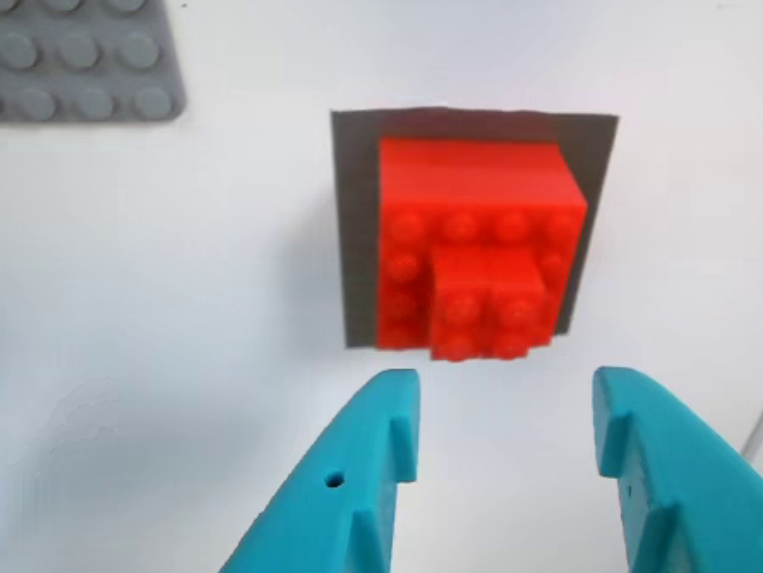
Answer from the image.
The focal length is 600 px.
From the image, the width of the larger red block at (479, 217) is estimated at 3cm.
